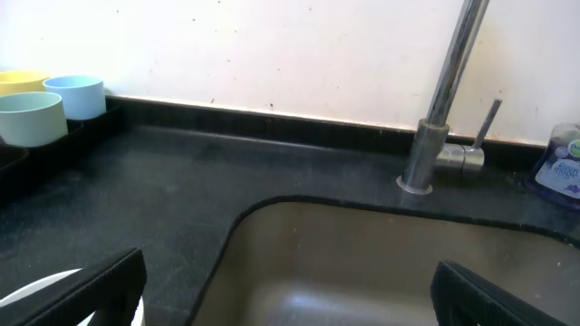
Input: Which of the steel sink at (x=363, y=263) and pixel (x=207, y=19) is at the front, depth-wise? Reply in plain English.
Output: When the steel sink at (x=363, y=263) and pixel (x=207, y=19) are compared by distance to the camera, the closer is the steel sink at (x=363, y=263).
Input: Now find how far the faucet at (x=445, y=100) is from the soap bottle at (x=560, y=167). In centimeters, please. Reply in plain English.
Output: distance from the soap bottle at (x=560, y=167) to the faucet at (x=445, y=100) is roughly 19.5 cm
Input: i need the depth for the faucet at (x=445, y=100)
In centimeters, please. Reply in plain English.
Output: From where the picture was taken, the faucet at (x=445, y=100) is about 35.2 cm away.
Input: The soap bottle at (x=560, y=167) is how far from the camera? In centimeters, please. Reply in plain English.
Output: The estimated depth of the soap bottle at (x=560, y=167) from the camera is 39.0 cm.
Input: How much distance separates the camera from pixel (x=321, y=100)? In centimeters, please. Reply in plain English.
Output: Pixel (x=321, y=100) has a depth from the camera of 46.7 cm.
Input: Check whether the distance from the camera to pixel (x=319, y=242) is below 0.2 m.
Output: no
